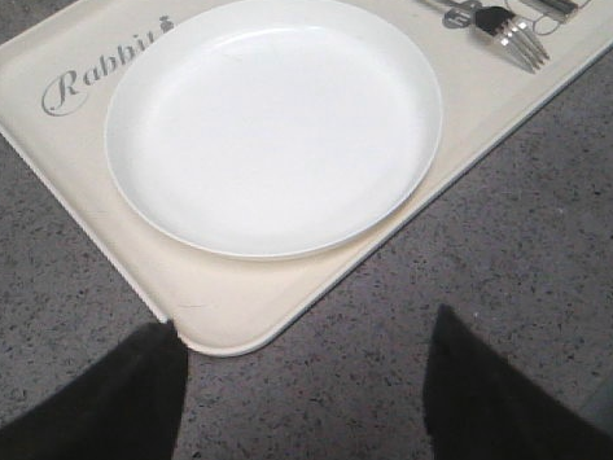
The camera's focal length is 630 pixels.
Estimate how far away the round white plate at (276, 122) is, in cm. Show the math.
Physical size ≈ 18.2 cm
Opposite edges: (106, 128), (441, 128)
Size in pixels = 441 − 106 = 335 px
Depth = focal length × physical size ÷ size in pixels = 630 × 18.2 ÷ 335 = 34.2 cm
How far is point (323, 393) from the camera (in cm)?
28.5
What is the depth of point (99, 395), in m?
0.088
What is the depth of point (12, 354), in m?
0.306
